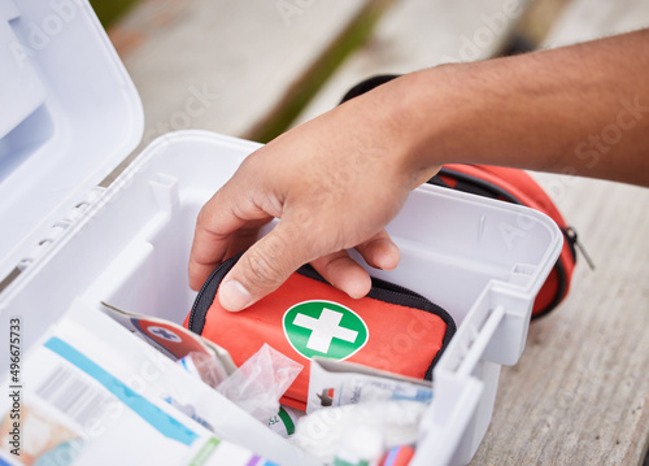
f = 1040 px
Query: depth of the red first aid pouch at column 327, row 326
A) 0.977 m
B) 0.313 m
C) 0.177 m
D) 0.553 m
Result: D) 0.553 m
